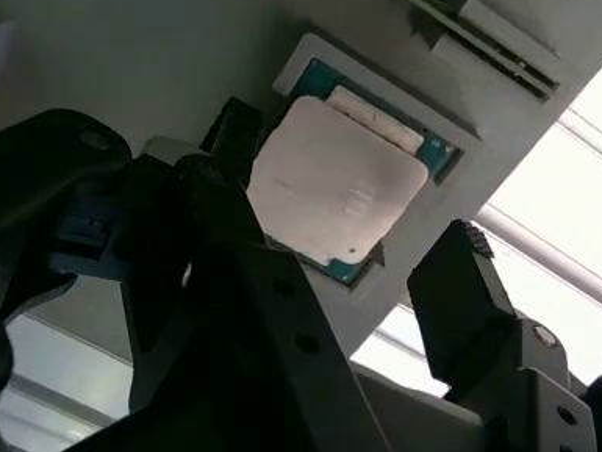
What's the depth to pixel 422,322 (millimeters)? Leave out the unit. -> 142
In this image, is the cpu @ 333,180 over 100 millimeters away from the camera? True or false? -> True.
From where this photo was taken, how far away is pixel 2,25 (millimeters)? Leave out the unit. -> 164
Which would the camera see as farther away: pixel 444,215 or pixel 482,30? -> pixel 444,215
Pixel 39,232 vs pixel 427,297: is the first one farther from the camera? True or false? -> False.
